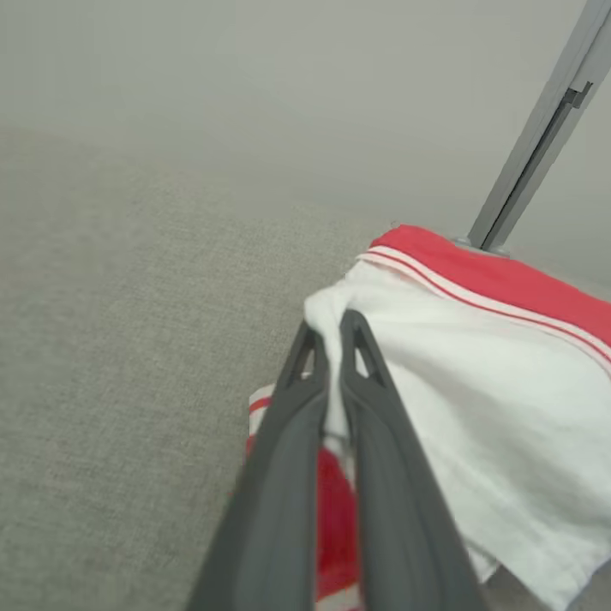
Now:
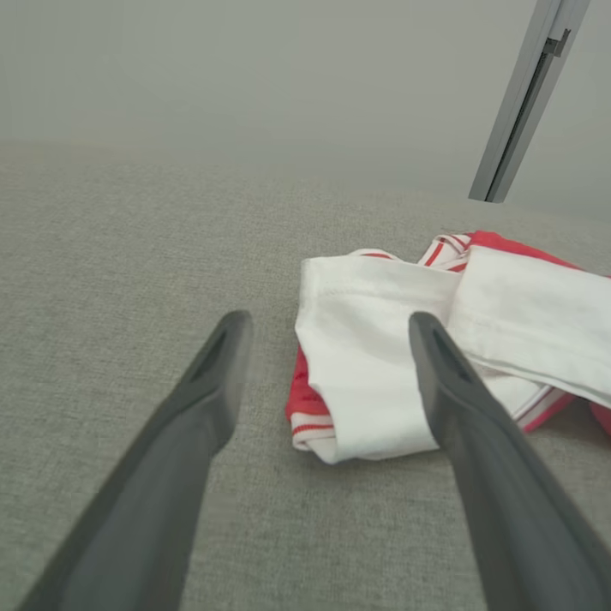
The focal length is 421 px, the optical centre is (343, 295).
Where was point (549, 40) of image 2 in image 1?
[570, 91]
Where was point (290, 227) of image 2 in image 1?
[284, 271]
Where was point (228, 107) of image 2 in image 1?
[231, 113]
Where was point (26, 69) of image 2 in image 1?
[19, 44]
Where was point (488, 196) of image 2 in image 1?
[487, 237]
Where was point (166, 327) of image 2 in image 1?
[124, 396]
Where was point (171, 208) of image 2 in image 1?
[152, 234]
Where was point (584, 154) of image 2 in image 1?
[590, 208]
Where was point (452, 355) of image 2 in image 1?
on the gripper
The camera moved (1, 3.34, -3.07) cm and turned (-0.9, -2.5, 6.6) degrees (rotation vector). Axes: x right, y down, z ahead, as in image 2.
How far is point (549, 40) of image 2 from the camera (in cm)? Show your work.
In image 1: (570, 91)
Lens distortion: too large to triangulate
Depth ≈ 58.0 cm
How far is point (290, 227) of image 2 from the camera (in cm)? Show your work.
In image 1: (284, 271)
Lens distortion: small
Corrected for the turn = (284, 271) rotated by (0.9, 2.5, -6.6) degrees = (300, 270)
Parallax in y = 270 - 227 = 43 px
Pixels from centre = 270 - 295 = -25 px
Depth = (focal length * move down - pixels from centre * move ahead) / parallax = (421 * 3.34 - (-25) * (-3.07)) / 43 = (1406.14 - 76.75) / 43 = 1329.39 / 43 = 30.9 cm
